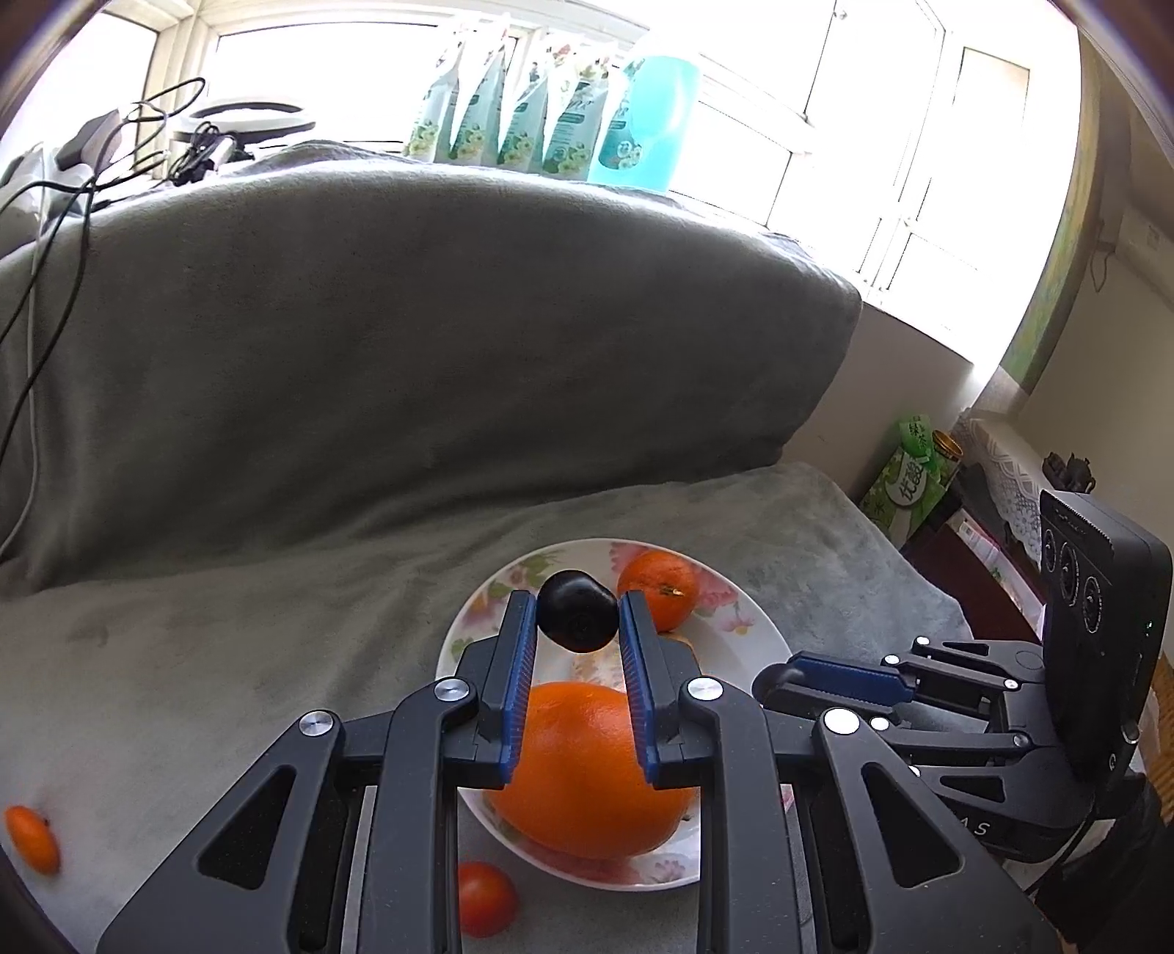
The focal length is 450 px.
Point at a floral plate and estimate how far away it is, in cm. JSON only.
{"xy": [753, 649], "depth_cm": 21.8}
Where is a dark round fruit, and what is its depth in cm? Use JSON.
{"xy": [580, 628], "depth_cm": 11.8}
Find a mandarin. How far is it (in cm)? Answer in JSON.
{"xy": [657, 588], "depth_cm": 20.8}
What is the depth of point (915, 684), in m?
0.135
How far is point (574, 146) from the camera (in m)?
0.477
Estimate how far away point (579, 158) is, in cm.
49.0
